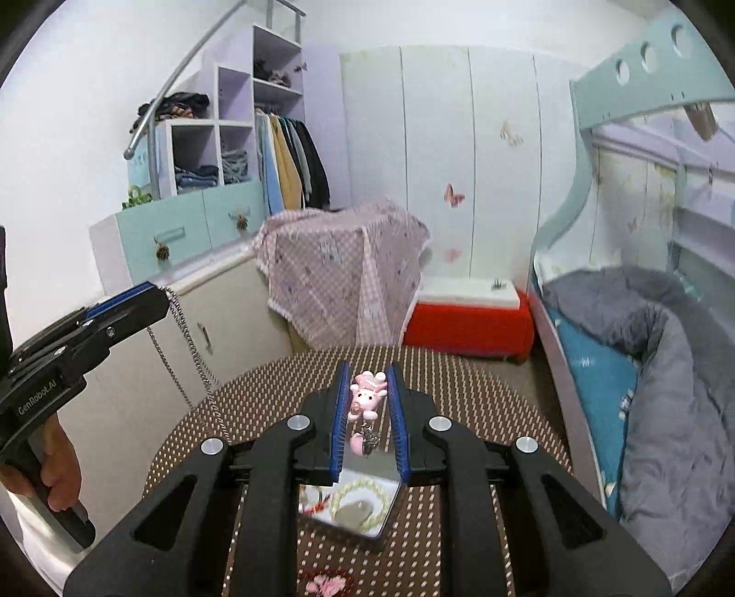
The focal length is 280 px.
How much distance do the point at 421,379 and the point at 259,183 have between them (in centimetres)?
112.8

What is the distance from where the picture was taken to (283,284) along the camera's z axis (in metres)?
1.17

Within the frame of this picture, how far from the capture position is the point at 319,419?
82 mm

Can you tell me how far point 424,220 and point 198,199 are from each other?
120.4cm

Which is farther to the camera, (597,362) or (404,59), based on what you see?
(404,59)

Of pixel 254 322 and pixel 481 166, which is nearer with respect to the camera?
pixel 254 322

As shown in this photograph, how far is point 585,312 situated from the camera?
37.17 inches

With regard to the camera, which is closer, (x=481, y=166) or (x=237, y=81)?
(x=237, y=81)

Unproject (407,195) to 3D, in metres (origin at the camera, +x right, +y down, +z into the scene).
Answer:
(0.240, -0.601, 1.560)

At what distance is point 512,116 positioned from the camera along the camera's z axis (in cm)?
116.4

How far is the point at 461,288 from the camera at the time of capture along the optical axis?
1506 mm

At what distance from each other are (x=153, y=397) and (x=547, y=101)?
2.19 m

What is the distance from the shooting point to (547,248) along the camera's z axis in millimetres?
1377

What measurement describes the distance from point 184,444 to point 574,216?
1.85 m

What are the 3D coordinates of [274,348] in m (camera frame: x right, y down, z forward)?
(-0.420, 0.224, 1.250)

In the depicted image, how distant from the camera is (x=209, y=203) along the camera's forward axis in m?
0.91

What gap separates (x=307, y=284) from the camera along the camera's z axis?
1139mm
